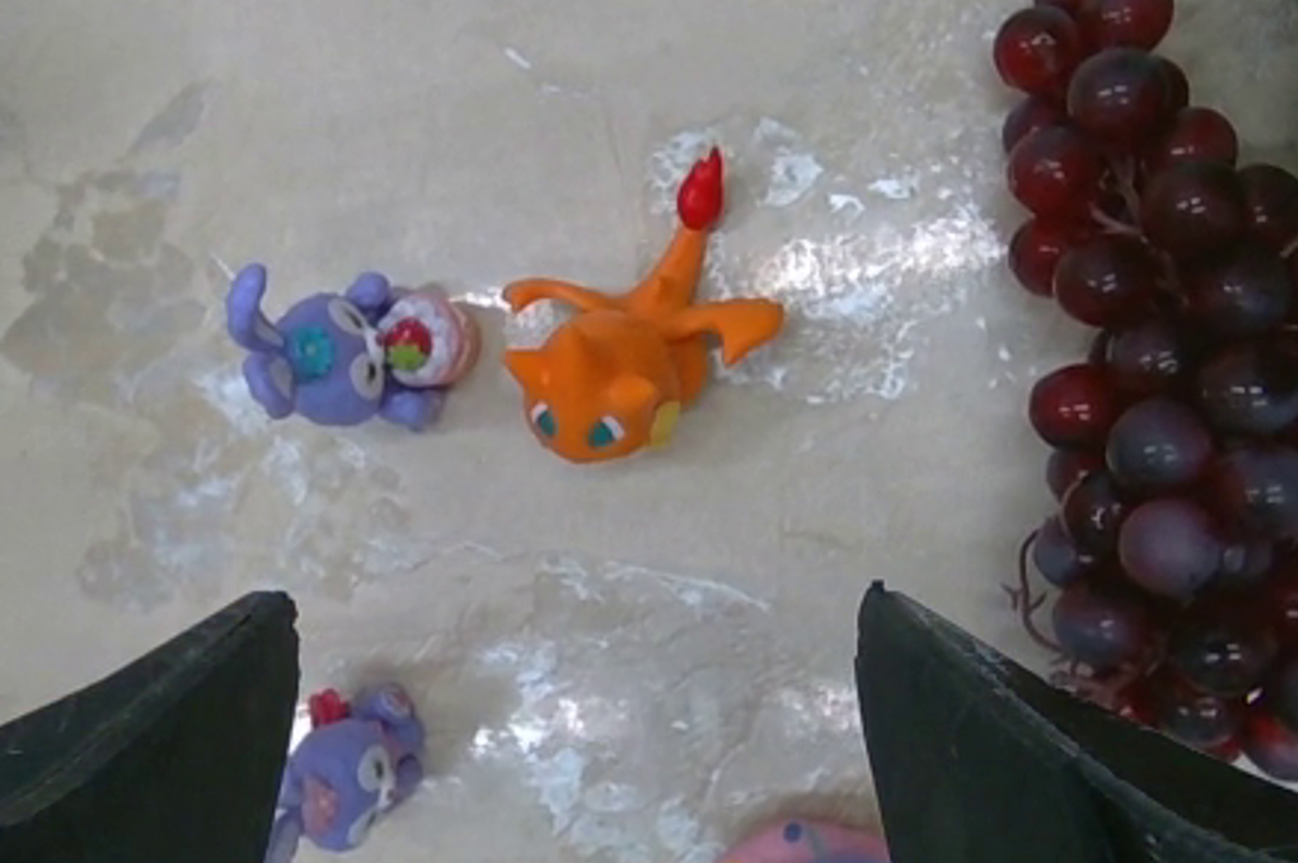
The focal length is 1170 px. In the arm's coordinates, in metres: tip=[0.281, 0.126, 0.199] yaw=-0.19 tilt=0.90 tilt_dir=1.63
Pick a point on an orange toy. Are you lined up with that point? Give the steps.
Orange toy: pixel (613, 376)
Going straight down, the gripper lands at: (781, 530)
Error right in the picture ≈ -0.031 m
Error up in the picture ≈ 0.039 m
Picture right, in the arm's axes = (cos(yaw), sin(yaw)) = (cos(-0.19), sin(-0.19)) = (0.982, -0.189)
Picture up, in the arm's axes = (-sin(yaw), cos(yaw)) = (0.189, 0.982)
Move = error right × picture right + error up × picture up = -0.031 × (0.982, -0.189) + 0.039 × (0.189, 0.982) = (-0.023, 0.044) m
Target = tip + move = (0.281, 0.126) + (-0.023, 0.044) = (0.258, 0.170) m
Distance to move = √((-0.023)² + 0.044²) = 0.050 m
Lined up (within 0.02 m)? 0.050 ≥ 0.02, so no
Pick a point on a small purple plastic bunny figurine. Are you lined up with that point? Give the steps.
Small purple plastic bunny figurine: pixel (365, 353)
Going straight down, the gripper lands at: (781, 530)
Error right in the picture ≈ -0.106 m
Error up in the picture ≈ 0.049 m
Picture right, in the arm's axes = (cos(yaw), sin(yaw)) = (cos(-0.19), sin(-0.19)) = (0.982, -0.189)
Picture up, in the arm's axes = (-sin(yaw), cos(yaw)) = (0.189, 0.982)
Move = error right × picture right + error up × picture up = -0.106 × (0.982, -0.189) + 0.049 × (0.189, 0.982) = (-0.095, 0.068) m
Target = tip + move = (0.281, 0.126) + (-0.095, 0.068) = (0.186, 0.194) m
Distance to move = √((-0.095)² + 0.068²) = 0.117 m
Lined up (within 0.02 m)? 0.117 ≥ 0.02, so no
